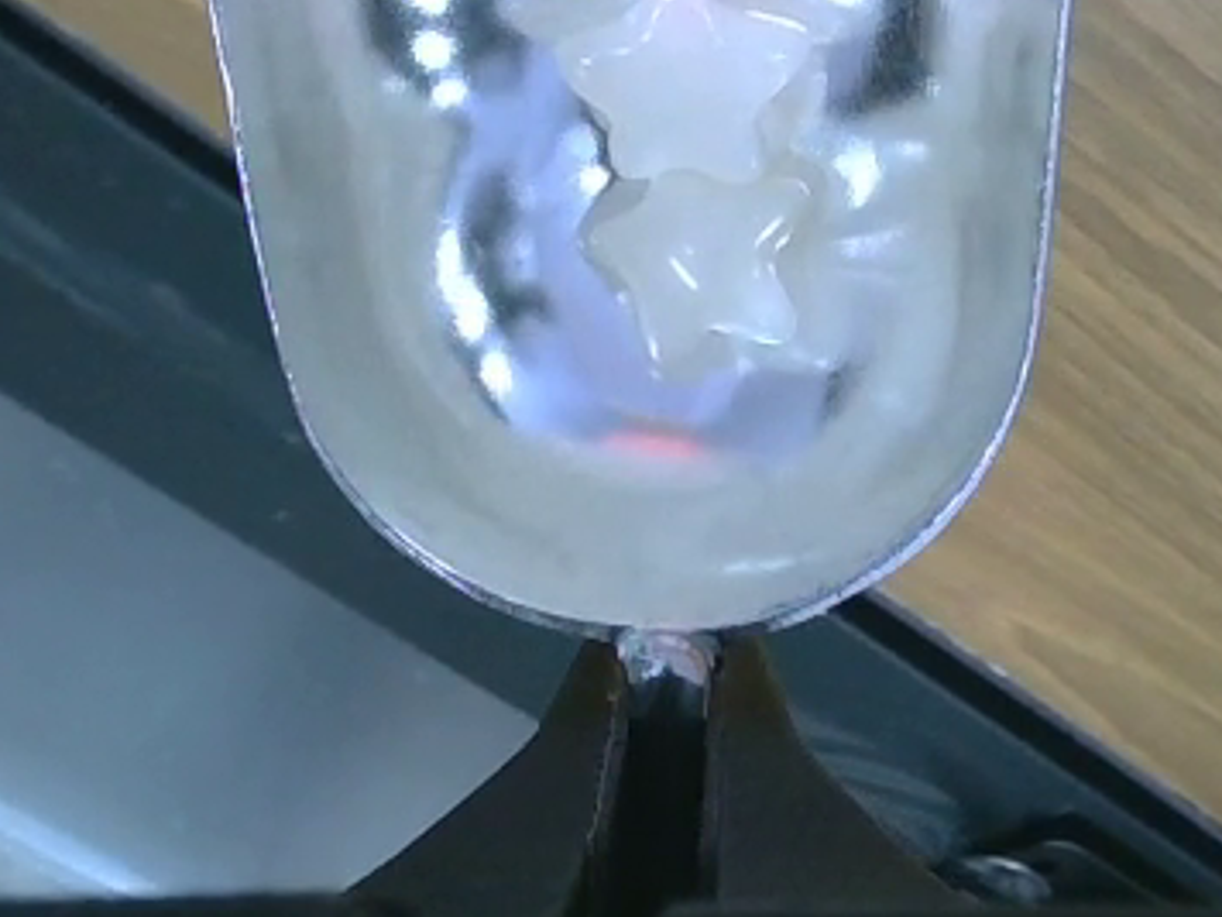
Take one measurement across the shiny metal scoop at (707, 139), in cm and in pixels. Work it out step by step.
True size ~ 6.0 cm
Edge pixels: (238, 139), (1055, 139)
Size in the image = 1055 - 238 = 817 px
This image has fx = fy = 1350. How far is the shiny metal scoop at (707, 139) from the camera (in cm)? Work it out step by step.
Distance from the camera = focal length * true size / size in the image = 1350 * 6.0 / 817 = 9.9 cm
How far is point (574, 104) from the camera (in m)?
0.095
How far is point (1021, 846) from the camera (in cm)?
37.9
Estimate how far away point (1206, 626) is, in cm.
29.1
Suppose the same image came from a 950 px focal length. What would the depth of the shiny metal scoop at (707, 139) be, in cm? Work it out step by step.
Distance from the camera = focal length * true size / size in the image = 950 * 6.0 / 817 = 7.0 cm
